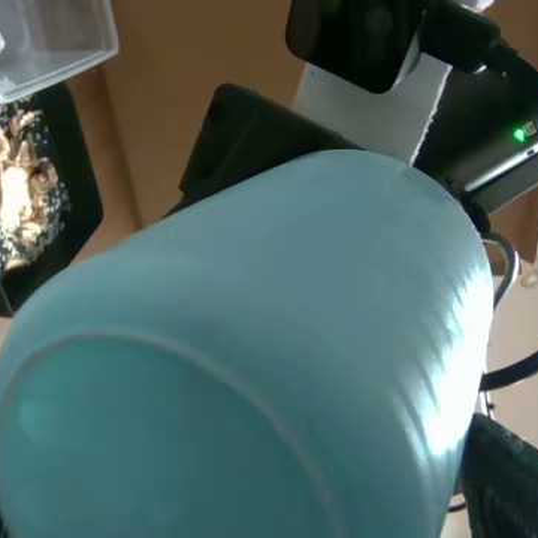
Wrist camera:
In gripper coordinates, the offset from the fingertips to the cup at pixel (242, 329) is 0.1 in to the left, 1.7 in up and 1.1 in back.
